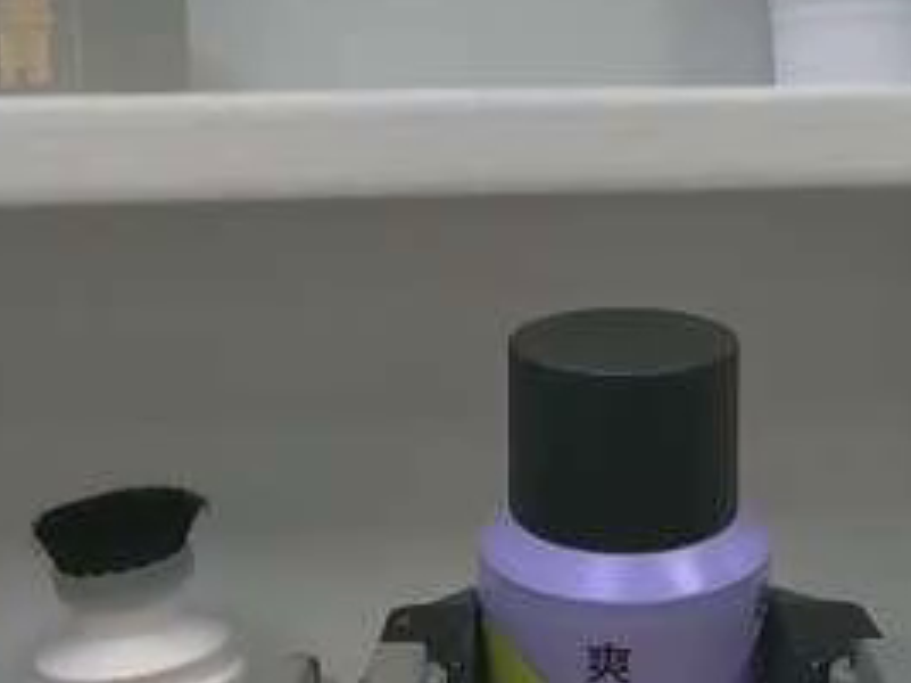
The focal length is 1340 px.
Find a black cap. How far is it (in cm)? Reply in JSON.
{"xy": [121, 531], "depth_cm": 25.2}
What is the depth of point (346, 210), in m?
0.315
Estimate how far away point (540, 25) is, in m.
0.314
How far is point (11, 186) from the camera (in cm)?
21.7
